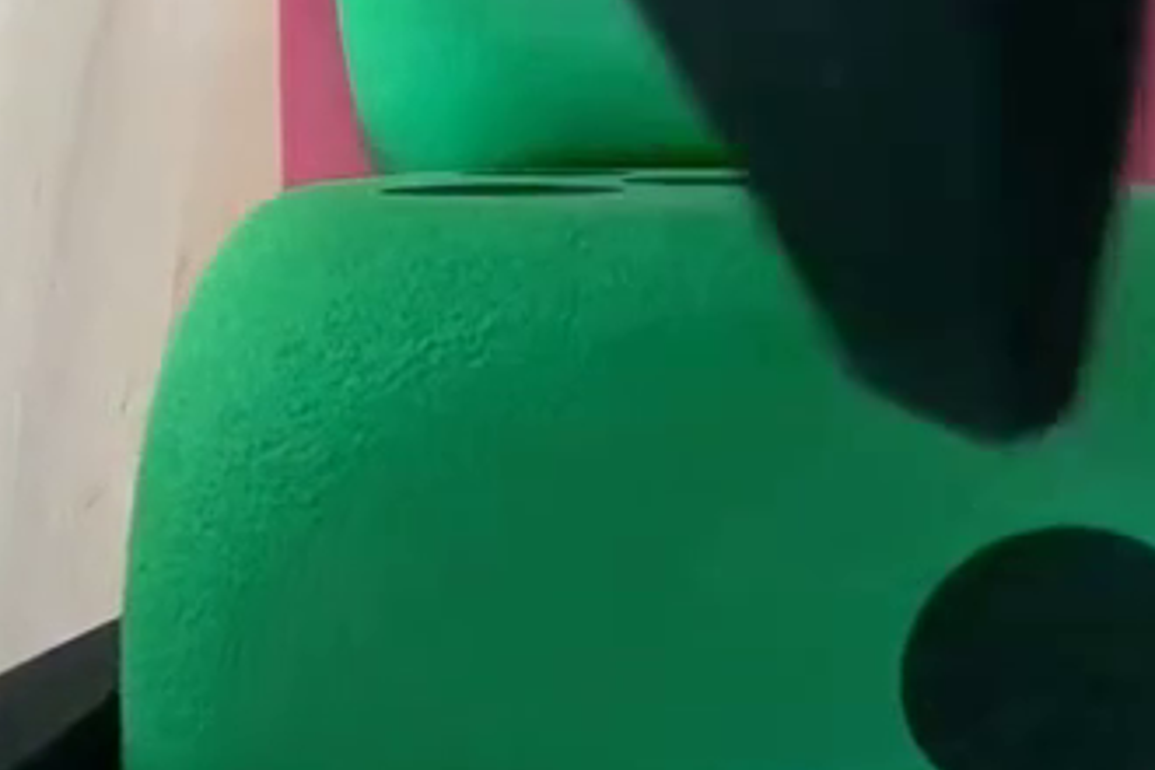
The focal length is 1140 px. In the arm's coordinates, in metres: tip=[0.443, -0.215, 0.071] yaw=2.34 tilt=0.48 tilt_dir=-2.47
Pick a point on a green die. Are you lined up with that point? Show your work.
Green die: at (691, 694)
Spot straight below the gripper: (723, 589)
Offset right in the image ≈ -0.008 m
Offset up in the image ≈ -0.004 m
Image right, in the arm's axes = (cos(yaw), sin(yaw)) = (cos(2.34), sin(2.34)) = (-0.696, 0.718)
Image up, in the arm's axes = (-sin(yaw), cos(yaw)) = (-0.718, -0.696)
Move = offset right · image right + offset up · image up = -0.008 · (-0.696, 0.718) + (-0.004) · (-0.718, -0.696) = (0.008, -0.003) m
New position = tip + move = (0.443, -0.215) + (0.008, -0.003) = (0.451, -0.218) m
Distance to move = √(0.008² + (-0.003)²) = 0.009 m
Lined up (within 0.02 m)? 0.009 < 0.02, so yes
